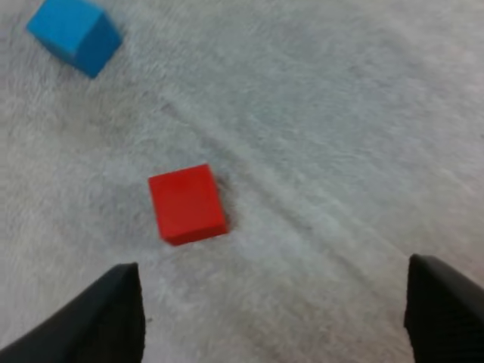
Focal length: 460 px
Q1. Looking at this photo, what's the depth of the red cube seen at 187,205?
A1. Around 302 millimetres.

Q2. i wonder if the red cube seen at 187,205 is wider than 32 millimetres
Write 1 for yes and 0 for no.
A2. 1

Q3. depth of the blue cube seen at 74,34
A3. 326 millimetres or so.

